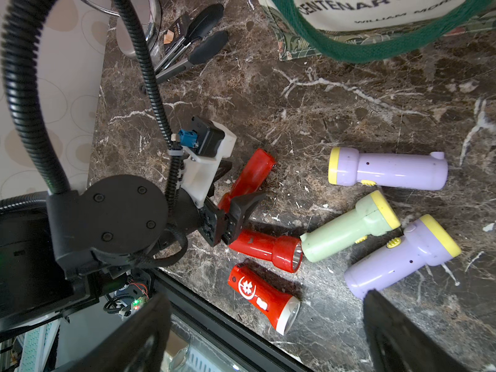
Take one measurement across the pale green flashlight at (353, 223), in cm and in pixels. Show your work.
True size ~ 11.8 cm
Endpoints: (301, 248), (390, 207)
Apparent size = sqrt((390 - 301)**2 + (248 - 207)**2) = 98 px
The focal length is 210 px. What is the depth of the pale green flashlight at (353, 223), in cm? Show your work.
Distance from the camera = focal length * true size / apparent size = 210 * 11.8 / 98 = 25.3 cm
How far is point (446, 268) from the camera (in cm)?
24.1
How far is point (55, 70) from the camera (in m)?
0.548
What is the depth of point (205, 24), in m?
0.394
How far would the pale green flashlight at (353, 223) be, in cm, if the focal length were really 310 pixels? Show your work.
Distance from the camera = focal length * true size / apparent size = 310 * 11.8 / 98 = 37.3 cm
